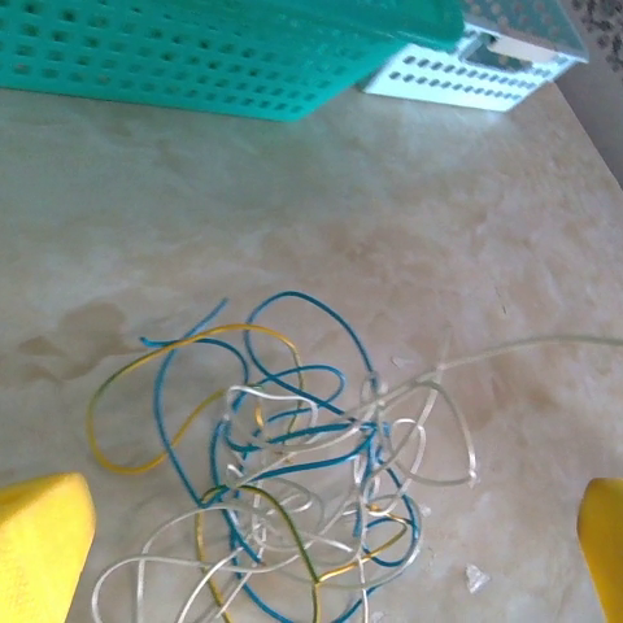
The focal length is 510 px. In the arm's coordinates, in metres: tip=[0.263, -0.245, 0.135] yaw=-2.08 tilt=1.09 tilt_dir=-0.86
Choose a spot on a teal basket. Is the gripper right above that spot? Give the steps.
Teal basket: pixel (266, 59)
Spot straight below the gripper: (151, 553)
Offset right in the picture ≈ -0.003 m
Offset up in the picture ≈ 0.204 m
Picture right, in the arm's axes = (cos(yaw), sin(yaw)) = (cos(-2.08), sin(-2.08)) = (-0.487, -0.873)
Picture up, in the arm's axes = (-sin(yaw), cos(yaw)) = (0.873, -0.487)
Move = offset right * picture right + offset up * picture up = -0.003 * (-0.487, -0.873) + 0.204 * (0.873, -0.487) = (0.180, -0.097) m
Goal = tip + move = (0.263, -0.245) + (0.180, -0.097) = (0.443, -0.342) m
Length of the move = sqrt(0.180^2 + (-0.097)^2) = 0.204 m
Lined up (within 0.02 m)? 0.204 >= 0.02, so no
